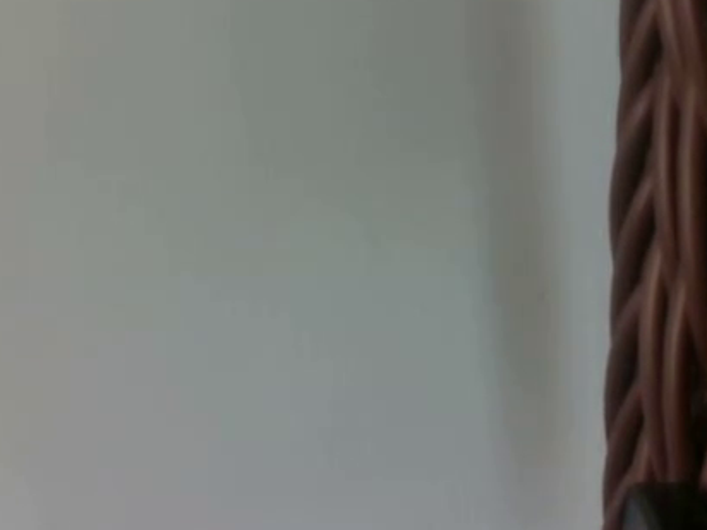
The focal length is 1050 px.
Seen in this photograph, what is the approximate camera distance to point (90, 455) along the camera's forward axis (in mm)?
302

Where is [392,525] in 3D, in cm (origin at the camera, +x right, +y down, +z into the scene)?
(1.2, 8.4, 34.1)

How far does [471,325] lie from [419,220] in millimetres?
40

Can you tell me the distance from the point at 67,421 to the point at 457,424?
0.412 feet

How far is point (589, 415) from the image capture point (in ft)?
1.204

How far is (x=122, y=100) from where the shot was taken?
296mm

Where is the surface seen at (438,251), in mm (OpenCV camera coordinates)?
(27, -4, 339)

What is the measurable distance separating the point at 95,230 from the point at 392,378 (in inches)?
4.13

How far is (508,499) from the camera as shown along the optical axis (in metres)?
0.357

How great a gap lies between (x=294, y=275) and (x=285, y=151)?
0.038 metres

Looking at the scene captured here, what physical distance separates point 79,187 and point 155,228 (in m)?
0.024

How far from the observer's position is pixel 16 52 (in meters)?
0.284

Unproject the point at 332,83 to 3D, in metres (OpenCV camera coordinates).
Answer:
(-0.007, -0.055, 0.320)

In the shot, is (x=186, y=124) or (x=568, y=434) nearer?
(x=186, y=124)

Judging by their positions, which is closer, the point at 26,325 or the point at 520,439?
the point at 26,325

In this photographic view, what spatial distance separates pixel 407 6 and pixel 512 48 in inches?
1.55

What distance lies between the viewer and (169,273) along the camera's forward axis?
30.5cm

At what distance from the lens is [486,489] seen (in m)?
0.354

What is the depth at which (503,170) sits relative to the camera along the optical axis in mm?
346

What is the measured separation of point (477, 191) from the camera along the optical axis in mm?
343

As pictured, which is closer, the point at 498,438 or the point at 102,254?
the point at 102,254
